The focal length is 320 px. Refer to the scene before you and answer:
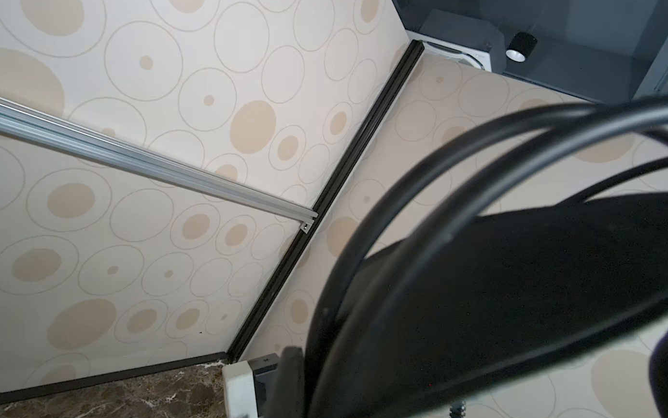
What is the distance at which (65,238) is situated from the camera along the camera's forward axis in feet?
1.579

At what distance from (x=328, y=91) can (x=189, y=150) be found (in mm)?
331

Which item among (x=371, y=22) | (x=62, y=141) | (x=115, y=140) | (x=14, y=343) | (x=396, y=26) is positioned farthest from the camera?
(x=396, y=26)

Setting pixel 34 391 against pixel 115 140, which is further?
pixel 34 391

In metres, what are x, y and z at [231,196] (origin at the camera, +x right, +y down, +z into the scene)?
(-0.203, -0.025, 0.624)

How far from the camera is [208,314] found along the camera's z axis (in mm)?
811

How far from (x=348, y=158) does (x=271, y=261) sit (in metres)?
0.337

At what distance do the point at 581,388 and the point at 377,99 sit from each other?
0.681 m

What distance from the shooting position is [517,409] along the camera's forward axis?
64.4cm

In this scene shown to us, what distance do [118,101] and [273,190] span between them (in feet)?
1.230

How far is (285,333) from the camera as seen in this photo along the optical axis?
0.895 m

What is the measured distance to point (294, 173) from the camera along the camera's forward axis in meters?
0.773

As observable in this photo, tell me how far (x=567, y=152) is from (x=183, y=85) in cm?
53.2

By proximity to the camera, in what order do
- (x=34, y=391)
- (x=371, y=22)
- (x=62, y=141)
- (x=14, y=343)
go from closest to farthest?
(x=62, y=141) < (x=14, y=343) < (x=34, y=391) < (x=371, y=22)

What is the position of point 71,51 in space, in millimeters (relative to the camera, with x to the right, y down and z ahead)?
(-325, -182, 366)

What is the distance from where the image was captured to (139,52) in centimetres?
41.7

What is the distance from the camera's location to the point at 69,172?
0.437m

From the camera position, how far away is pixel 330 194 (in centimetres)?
88.6

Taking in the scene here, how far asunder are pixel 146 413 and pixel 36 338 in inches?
9.25

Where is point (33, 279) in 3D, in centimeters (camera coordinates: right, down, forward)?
(-46.4, 10.0, 47.7)

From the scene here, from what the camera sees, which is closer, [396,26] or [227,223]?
[227,223]

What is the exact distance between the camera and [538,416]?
626 mm

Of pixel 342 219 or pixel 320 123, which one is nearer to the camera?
pixel 320 123
